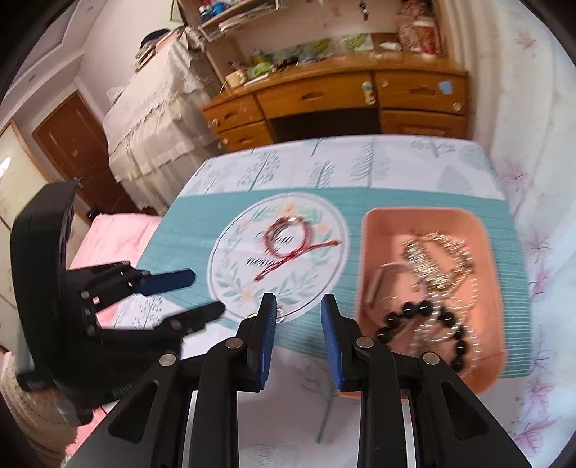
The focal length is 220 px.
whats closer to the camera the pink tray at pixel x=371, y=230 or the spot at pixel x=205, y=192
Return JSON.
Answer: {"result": "pink tray at pixel x=371, y=230"}
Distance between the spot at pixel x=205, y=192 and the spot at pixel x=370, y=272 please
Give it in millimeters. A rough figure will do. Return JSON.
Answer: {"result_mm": 398}
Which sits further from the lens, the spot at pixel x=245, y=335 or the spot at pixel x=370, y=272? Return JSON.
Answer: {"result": "spot at pixel x=370, y=272"}
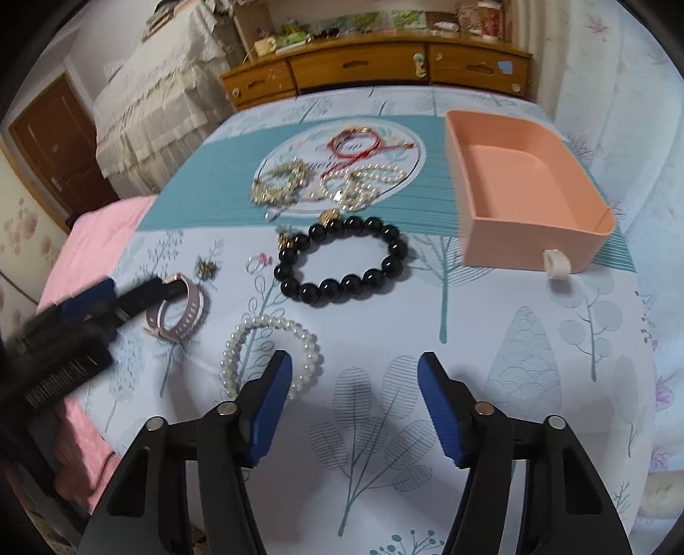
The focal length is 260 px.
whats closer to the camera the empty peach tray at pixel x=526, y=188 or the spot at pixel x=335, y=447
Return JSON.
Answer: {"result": "spot at pixel x=335, y=447"}
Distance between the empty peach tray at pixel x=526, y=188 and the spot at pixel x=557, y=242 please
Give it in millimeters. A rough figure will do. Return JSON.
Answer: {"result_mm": 106}
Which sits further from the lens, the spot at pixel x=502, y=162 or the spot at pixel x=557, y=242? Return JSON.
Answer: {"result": "spot at pixel x=502, y=162"}
